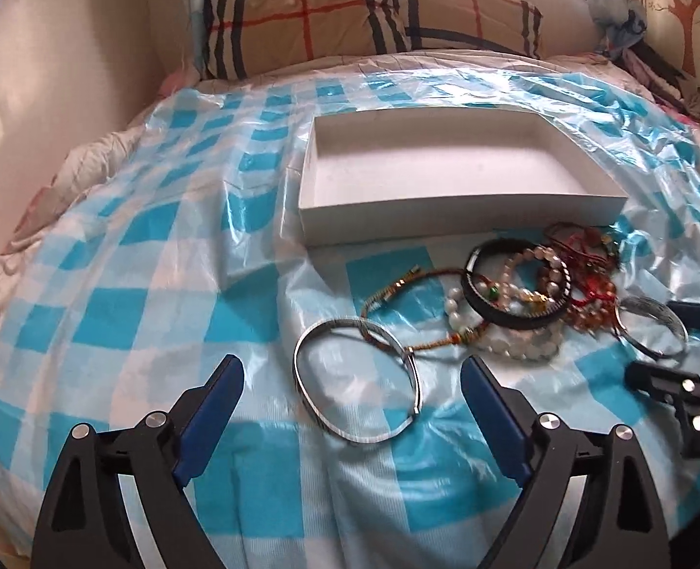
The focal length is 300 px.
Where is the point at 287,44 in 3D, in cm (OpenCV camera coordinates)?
(-18.3, -70.2, 65.6)

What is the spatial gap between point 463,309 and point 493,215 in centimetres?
7.8

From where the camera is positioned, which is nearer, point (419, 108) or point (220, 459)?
point (220, 459)

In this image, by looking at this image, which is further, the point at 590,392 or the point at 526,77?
the point at 526,77

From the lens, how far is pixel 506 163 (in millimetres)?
270

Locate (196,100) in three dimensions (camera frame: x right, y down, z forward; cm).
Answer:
(-35.5, -41.9, 52.6)

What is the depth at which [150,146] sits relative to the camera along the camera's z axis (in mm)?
467

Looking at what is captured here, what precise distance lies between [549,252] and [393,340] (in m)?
0.120

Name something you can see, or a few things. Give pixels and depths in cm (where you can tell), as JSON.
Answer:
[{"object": "blue-and-white checked plastic sheet", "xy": [158, 272], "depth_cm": 20.6}, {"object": "thin gold cord bracelet", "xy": [391, 292]}, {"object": "plaid pillow", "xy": [372, 25], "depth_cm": 63.9}, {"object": "flat silver bangle", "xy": [358, 380]}]

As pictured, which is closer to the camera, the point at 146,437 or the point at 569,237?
the point at 146,437

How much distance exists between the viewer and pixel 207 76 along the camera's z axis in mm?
702

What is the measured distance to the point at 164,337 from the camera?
0.549 feet

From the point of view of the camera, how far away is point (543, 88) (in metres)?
0.463

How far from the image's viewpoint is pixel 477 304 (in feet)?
0.499

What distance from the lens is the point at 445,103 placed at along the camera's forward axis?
0.419 metres

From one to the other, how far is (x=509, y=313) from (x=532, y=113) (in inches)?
12.30

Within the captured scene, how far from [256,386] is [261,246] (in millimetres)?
115

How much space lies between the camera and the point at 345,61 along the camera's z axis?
683 mm
